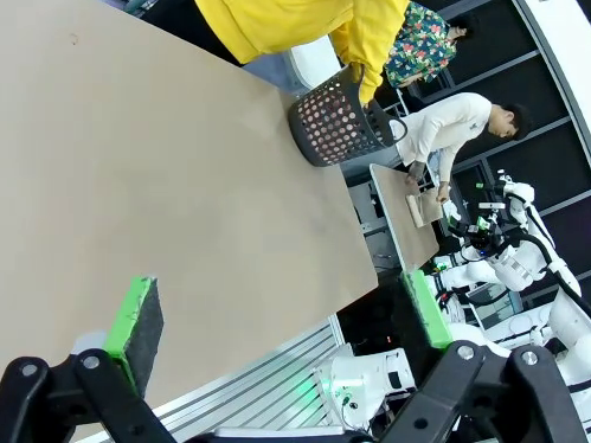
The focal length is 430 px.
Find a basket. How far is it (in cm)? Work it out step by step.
Pixel: (333, 129)
Opposite edges: (318, 87), (364, 154)
Size in the image = √((364 − 318)² + (154 − 87)²) = 81 px
True size ≈ 20.6 cm
Depth = focal length × true size / size in the image = 430 × 20.6 / 81 = 109.4 cm
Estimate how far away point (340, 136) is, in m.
1.037
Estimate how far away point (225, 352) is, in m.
0.570
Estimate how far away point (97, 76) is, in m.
0.555
